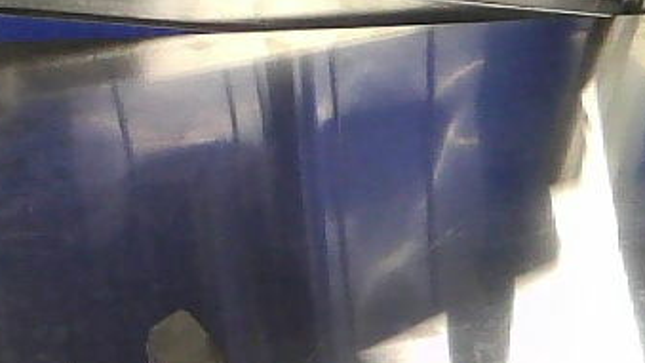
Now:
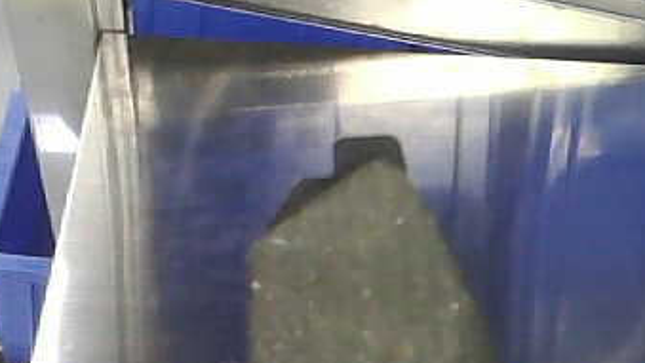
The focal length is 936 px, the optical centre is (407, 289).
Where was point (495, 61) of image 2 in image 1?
[239, 36]
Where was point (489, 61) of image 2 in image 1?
[233, 37]
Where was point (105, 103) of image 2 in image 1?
out of view
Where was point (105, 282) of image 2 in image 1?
out of view
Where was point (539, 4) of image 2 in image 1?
out of view
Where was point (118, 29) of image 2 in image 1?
out of view
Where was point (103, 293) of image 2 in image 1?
out of view
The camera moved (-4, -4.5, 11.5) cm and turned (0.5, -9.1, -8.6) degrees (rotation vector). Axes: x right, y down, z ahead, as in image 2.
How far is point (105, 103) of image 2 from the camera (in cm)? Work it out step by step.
Match in image 1: out of view, so can't triangulate
Depth by eye ≈ 52.1 cm
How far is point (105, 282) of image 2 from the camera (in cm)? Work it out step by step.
Match in image 1: out of view, so can't triangulate
Depth by eye ≈ 43.2 cm
